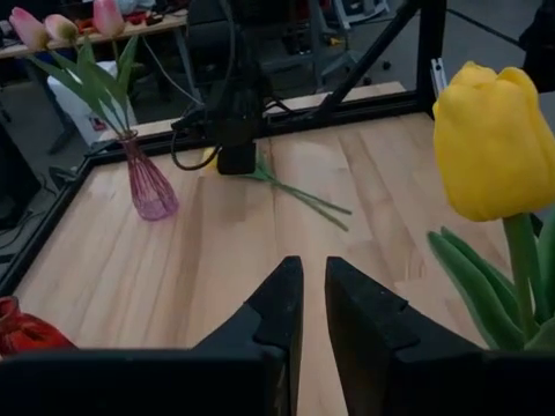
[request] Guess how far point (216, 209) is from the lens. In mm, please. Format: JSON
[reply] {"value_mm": 623}
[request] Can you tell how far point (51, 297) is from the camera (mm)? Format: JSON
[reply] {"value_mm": 526}
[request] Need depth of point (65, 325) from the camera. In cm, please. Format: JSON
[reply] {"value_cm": 48.2}
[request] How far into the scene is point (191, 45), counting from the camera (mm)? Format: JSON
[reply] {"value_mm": 497}
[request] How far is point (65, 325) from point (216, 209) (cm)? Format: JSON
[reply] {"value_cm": 26.8}
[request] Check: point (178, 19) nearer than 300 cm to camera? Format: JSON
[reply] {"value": true}
